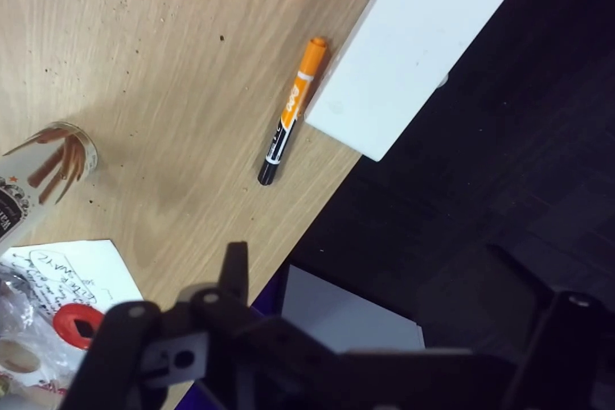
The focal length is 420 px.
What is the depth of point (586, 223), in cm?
129.3
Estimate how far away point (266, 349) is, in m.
0.088
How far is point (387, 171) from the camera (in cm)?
129.0
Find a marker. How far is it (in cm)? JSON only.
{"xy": [318, 44], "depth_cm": 36.7}
